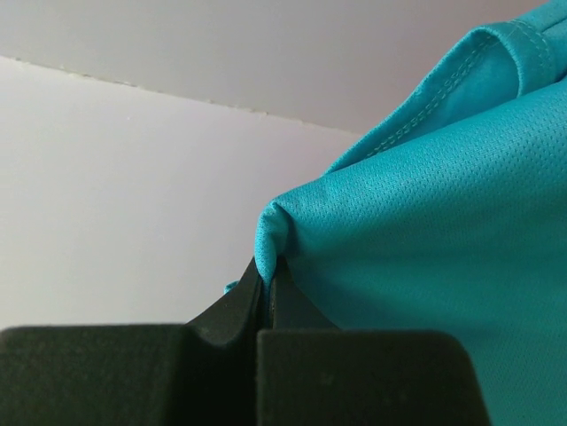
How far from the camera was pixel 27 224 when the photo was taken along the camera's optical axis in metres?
0.365

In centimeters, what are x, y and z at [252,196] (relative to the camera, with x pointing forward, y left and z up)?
(44.2, 4.2, 2.6)

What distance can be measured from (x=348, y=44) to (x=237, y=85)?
14.4 centimetres

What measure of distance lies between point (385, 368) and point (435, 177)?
0.311 ft

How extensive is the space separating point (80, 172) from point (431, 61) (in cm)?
39.8

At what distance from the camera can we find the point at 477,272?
0.138m

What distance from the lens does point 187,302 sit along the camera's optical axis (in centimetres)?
39.7

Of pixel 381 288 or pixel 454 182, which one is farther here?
pixel 381 288

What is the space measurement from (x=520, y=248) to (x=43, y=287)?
0.416 metres

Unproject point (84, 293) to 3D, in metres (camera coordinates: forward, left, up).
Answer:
(0.369, 0.216, -0.081)

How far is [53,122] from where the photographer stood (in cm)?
39.2

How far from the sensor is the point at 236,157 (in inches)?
17.53

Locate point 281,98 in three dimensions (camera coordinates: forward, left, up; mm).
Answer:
(435, 6, 149)

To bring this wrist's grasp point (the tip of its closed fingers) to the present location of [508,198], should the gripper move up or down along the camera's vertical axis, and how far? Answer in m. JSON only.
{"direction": "up", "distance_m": 0.025}

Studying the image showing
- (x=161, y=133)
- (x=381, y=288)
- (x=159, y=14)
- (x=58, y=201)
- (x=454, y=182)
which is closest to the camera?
(x=454, y=182)

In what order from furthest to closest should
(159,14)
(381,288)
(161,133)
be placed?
(161,133)
(159,14)
(381,288)

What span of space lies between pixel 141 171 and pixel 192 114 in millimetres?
99

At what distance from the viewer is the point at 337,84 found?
401mm

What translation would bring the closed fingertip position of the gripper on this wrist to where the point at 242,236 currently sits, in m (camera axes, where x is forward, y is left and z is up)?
(0.280, 0.047, -0.005)

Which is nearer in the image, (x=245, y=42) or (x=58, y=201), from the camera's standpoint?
(x=245, y=42)

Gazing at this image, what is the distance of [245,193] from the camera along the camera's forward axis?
0.440 m

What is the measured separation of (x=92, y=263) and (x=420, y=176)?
0.371 m

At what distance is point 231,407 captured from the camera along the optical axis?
6.0cm

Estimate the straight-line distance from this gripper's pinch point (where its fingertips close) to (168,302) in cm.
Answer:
28.4

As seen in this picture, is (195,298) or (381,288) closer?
(381,288)

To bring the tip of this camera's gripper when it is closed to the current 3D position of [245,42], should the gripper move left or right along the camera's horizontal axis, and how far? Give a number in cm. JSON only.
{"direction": "left", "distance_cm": 3.4}

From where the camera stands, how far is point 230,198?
0.433 metres
